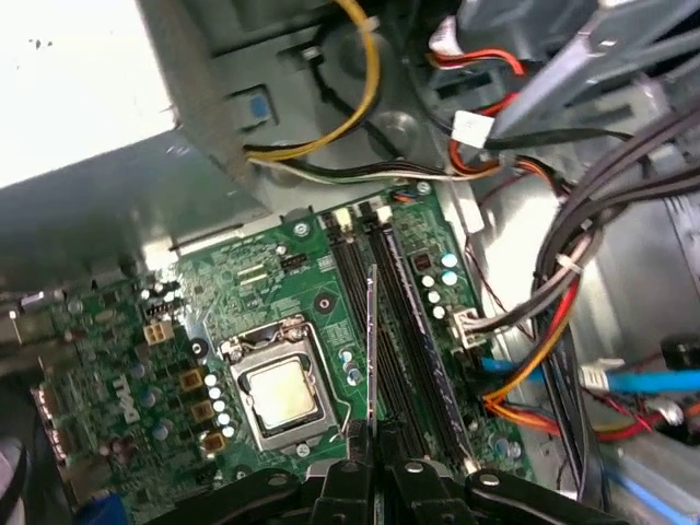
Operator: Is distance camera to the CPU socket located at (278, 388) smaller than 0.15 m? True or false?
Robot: false
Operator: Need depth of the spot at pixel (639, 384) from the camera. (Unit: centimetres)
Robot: about 20.8 cm
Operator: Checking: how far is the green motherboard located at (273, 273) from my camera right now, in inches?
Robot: about 9.6 in
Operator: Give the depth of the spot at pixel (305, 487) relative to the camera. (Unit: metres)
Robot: about 0.101 m
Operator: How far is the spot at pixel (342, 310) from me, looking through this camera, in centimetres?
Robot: about 24.3 cm
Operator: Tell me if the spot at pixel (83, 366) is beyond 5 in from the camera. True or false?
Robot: true
